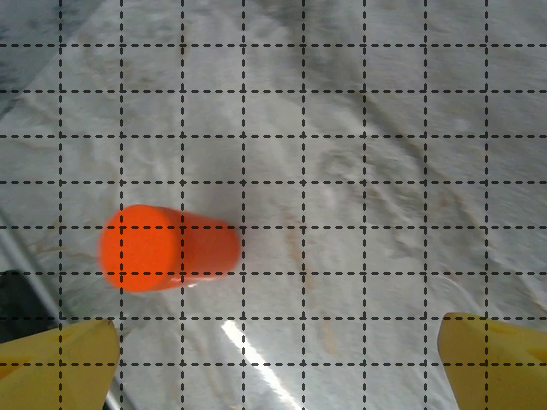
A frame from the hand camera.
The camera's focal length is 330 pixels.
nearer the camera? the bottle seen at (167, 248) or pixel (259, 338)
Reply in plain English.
Should be the bottle seen at (167, 248).

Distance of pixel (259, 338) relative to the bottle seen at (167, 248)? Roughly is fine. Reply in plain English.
Roughly 13 cm in a straight line.

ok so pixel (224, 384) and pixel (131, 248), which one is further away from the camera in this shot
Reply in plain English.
Pixel (224, 384) is the farther one.

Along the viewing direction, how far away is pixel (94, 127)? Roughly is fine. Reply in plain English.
34 cm, roughly.

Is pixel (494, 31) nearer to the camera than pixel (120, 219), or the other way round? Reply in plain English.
pixel (120, 219)

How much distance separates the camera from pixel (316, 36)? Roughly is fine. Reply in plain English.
Maybe 30 cm.

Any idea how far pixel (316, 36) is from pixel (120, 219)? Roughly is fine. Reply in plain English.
They're about 23 cm apart.

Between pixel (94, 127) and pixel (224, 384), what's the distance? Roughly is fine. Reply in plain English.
Best guess: 28 cm.

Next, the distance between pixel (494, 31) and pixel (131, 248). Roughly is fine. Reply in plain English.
Roughly 31 cm in a straight line.

